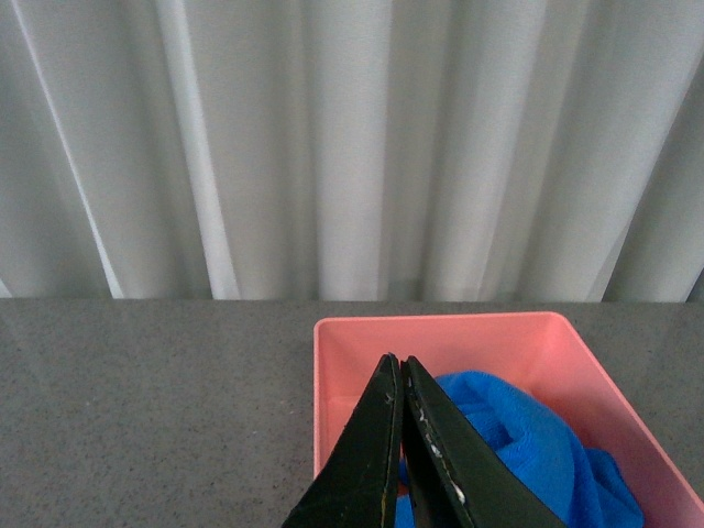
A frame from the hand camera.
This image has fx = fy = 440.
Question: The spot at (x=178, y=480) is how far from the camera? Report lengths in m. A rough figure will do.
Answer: 0.39

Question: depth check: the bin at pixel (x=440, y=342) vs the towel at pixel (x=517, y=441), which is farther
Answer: bin

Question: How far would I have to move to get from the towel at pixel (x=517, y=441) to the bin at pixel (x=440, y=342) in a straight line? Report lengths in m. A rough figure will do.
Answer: 0.17

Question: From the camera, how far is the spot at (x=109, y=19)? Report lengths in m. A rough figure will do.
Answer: 0.44

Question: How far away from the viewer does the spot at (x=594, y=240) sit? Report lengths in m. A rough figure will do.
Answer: 0.56

